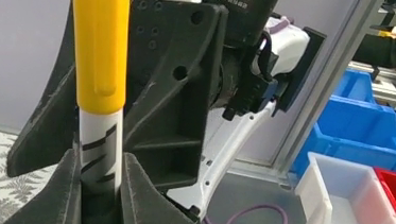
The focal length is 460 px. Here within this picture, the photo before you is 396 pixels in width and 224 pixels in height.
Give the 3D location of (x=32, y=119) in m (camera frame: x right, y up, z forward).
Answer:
(-0.089, -0.004, 0.235)

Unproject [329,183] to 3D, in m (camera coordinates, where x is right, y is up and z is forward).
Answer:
(0.234, -0.130, 0.897)

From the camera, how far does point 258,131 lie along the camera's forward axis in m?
0.894

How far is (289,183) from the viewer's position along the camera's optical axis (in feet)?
3.043

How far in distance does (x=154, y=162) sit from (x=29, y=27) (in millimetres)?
606

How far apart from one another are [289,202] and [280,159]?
0.084 meters

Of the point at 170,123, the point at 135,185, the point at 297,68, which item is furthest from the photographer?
the point at 297,68

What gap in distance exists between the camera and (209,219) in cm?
78.5

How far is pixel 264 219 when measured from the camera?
82.9cm

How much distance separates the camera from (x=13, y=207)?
672mm

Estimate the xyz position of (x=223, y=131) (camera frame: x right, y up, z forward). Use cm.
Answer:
(3.0, -2.4, 60.7)

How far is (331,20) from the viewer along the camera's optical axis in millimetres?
784

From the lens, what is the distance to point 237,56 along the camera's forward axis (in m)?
0.372

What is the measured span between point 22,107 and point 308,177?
1.800 feet

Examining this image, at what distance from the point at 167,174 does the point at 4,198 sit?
512 millimetres

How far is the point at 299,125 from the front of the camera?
2.892 feet

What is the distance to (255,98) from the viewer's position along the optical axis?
406 millimetres

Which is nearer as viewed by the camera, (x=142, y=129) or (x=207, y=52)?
(x=142, y=129)

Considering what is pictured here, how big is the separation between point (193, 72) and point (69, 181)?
0.153 metres

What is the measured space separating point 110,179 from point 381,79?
1451 millimetres

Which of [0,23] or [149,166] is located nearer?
[149,166]

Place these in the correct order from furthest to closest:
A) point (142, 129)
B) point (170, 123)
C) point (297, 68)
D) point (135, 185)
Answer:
point (297, 68)
point (170, 123)
point (142, 129)
point (135, 185)

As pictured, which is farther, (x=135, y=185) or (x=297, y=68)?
(x=297, y=68)
